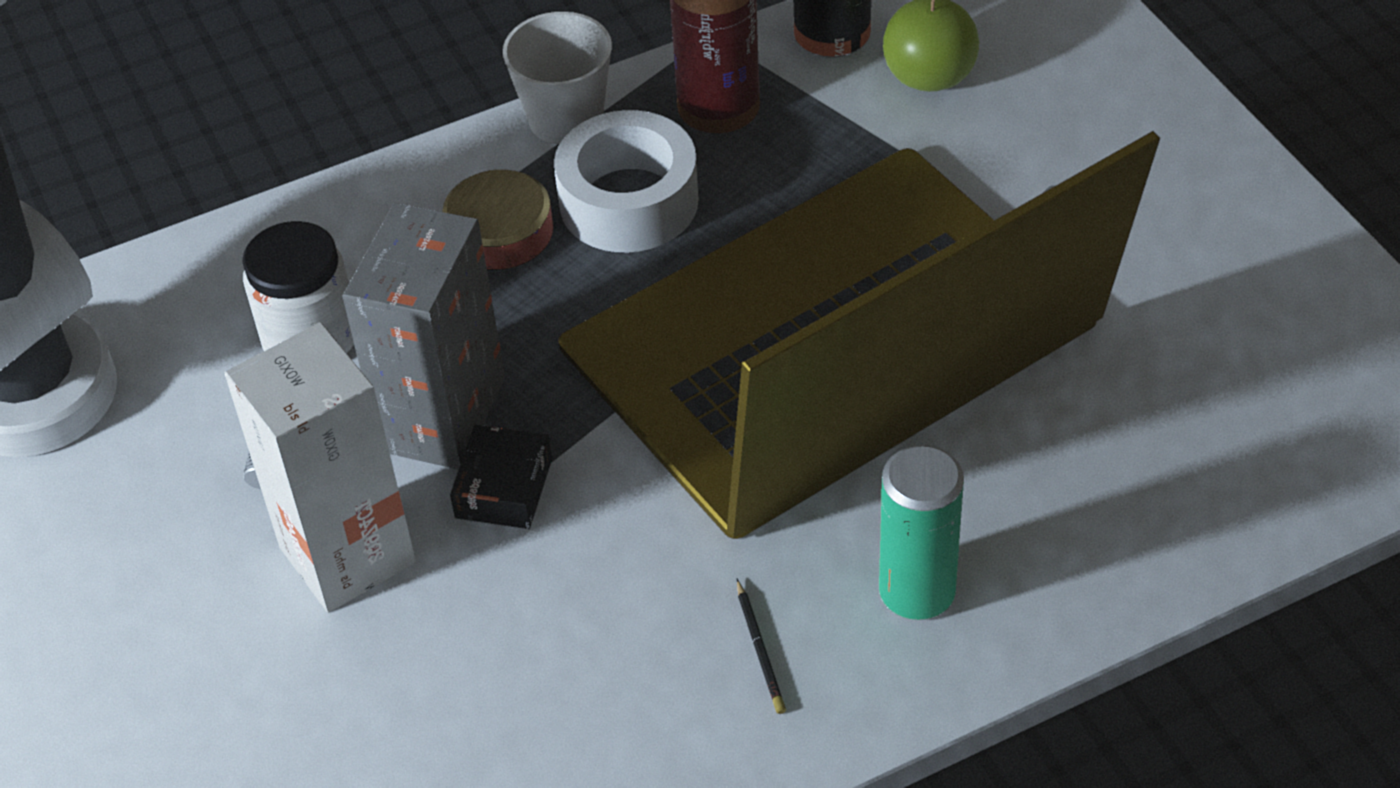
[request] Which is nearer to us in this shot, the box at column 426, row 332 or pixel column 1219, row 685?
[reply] The box at column 426, row 332
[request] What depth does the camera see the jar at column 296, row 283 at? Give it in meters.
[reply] 1.66 m
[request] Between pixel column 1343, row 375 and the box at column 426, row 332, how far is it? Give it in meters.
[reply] 0.68 m
